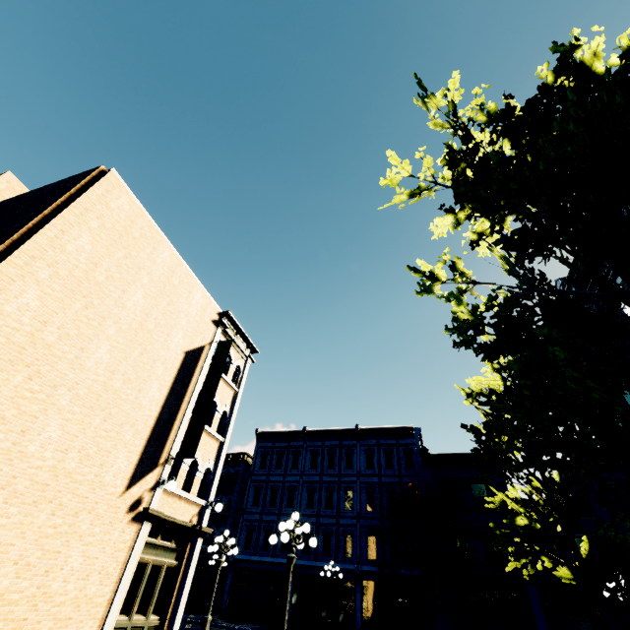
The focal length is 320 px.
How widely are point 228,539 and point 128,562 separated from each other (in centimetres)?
592

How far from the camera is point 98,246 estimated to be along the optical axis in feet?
31.5

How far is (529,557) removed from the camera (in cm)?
1102

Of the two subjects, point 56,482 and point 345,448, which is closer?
point 56,482

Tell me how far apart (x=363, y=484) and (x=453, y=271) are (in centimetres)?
2455

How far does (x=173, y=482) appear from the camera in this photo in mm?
10305

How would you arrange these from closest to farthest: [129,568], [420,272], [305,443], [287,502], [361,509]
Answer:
[420,272]
[129,568]
[361,509]
[287,502]
[305,443]

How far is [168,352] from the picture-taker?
11.7m

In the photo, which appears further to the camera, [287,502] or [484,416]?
[287,502]

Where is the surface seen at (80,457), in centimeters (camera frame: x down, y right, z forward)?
(373, -615, 825)

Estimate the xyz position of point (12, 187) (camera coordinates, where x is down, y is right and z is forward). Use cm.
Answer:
(-530, -1259, 1310)

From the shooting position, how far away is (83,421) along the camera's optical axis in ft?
27.7

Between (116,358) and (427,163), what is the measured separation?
10096 mm

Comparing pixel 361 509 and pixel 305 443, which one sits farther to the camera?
pixel 305 443

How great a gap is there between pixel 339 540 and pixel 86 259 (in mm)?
24991

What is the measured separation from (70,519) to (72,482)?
33.1 inches

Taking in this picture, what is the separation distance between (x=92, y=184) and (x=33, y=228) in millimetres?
2568

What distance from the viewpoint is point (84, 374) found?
864 centimetres

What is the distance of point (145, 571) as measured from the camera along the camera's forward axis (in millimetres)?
9867

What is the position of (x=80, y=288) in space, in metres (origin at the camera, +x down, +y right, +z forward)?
(-0.73, -6.61, 8.87)

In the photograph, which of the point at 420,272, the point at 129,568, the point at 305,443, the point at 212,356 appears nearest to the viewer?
the point at 420,272

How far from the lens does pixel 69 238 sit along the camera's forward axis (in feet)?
28.8

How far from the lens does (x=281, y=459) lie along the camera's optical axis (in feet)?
96.1
